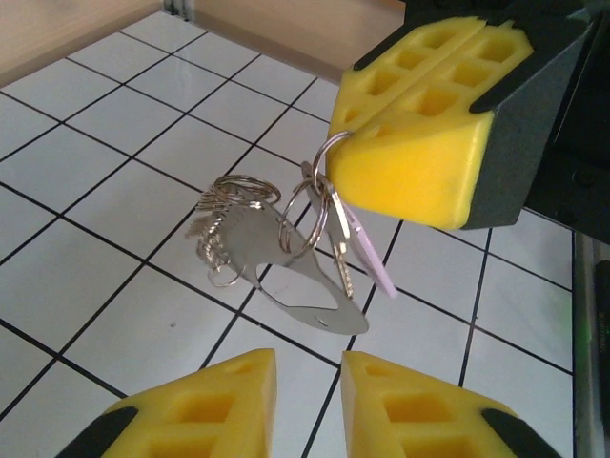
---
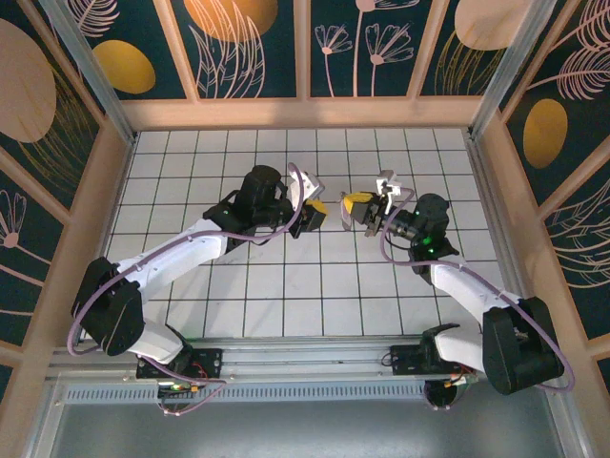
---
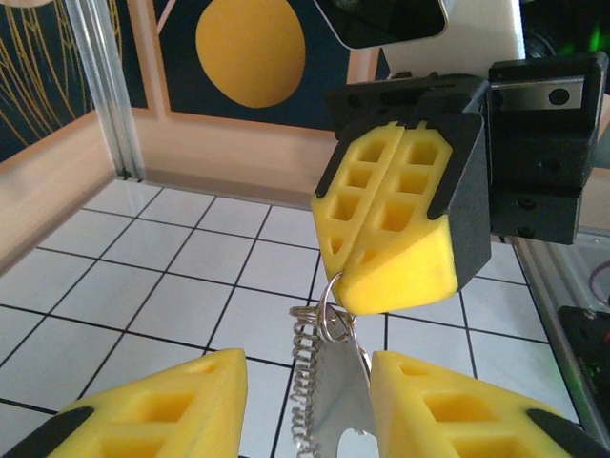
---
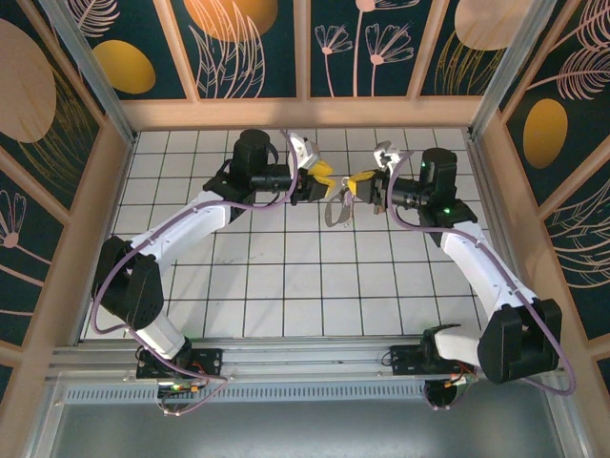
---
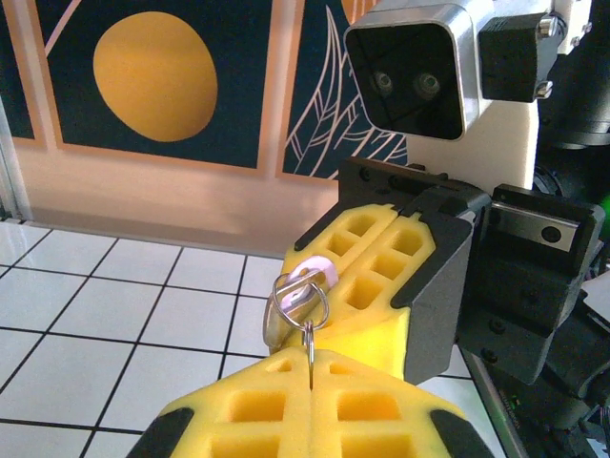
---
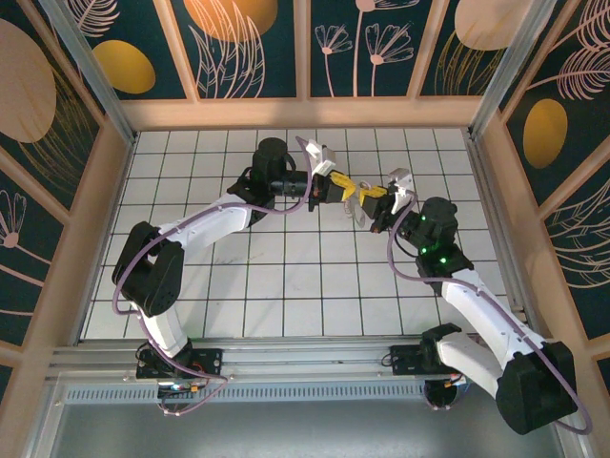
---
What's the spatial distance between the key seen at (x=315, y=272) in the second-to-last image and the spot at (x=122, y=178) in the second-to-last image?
597 millimeters
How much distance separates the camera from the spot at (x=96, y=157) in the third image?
675 millimeters
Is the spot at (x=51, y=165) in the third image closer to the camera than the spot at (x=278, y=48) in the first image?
yes
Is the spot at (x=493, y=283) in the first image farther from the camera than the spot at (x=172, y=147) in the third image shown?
no
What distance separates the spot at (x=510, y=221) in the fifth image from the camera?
137 millimeters
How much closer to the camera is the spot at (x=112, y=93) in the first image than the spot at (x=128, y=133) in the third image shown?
222 millimeters
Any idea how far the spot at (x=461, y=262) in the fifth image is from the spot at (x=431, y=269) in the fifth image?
14 millimeters
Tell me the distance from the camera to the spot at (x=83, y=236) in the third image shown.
556 millimeters
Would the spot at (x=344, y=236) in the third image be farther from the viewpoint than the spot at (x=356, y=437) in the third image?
no
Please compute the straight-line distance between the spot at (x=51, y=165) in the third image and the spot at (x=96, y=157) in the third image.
103 millimeters
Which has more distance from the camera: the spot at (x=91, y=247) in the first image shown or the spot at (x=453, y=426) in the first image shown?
the spot at (x=91, y=247) in the first image shown
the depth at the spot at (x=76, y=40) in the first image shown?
540 millimeters
